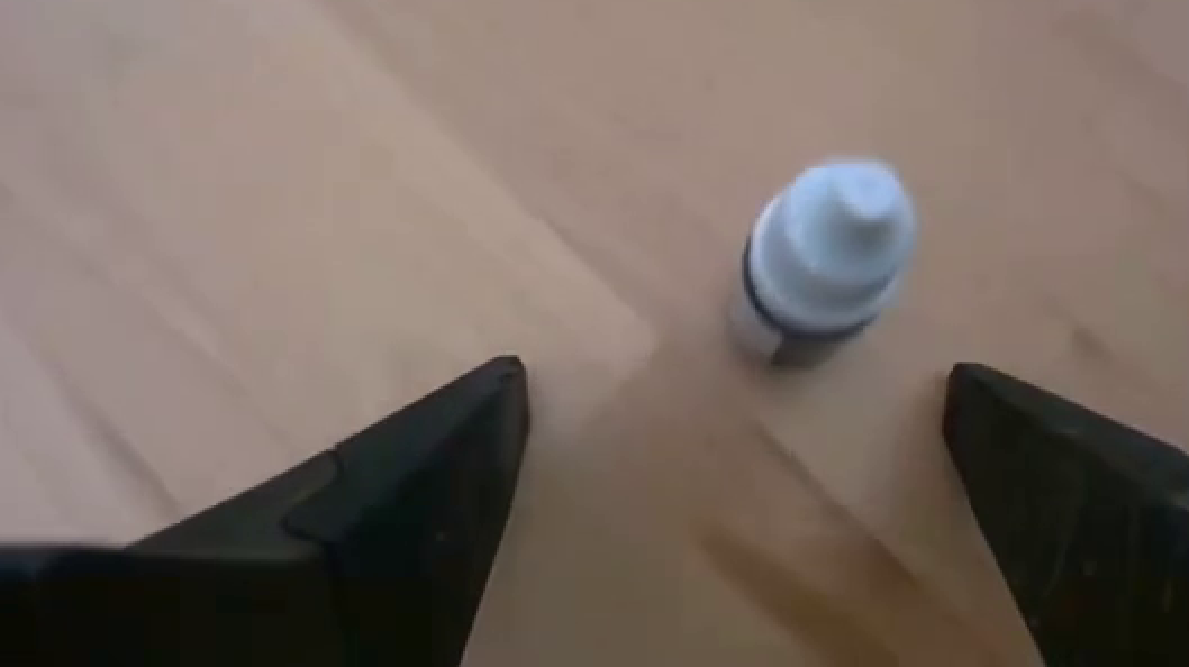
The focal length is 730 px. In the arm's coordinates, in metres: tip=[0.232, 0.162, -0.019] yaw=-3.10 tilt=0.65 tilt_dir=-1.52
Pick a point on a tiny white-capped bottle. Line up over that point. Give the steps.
Tiny white-capped bottle: at (821, 261)
Where the gripper would land: (751, 390)
Error right in the image ~ 0.004 m
Error up in the image ~ 0.010 m
Image right, in the arm's axes = (cos(yaw), sin(yaw)) = (cos(-3.10), sin(-3.10)) = (-0.999, -0.042)
Image up, in the arm's axes = (-sin(yaw), cos(yaw)) = (0.042, -0.999)
Move = error right * image right + error up * image up = 0.004 * (-0.999, -0.042) + 0.010 * (0.042, -0.999) = (-0.004, -0.010) m
Target = tip + move = (0.232, 0.162) + (-0.004, -0.010) = (0.228, 0.152) m
Distance to move = sqrt((-0.004)**2 + (-0.010)**2) = 0.011 m
Lined up already (within 0.02 m)? 0.011 < 0.02, so yes
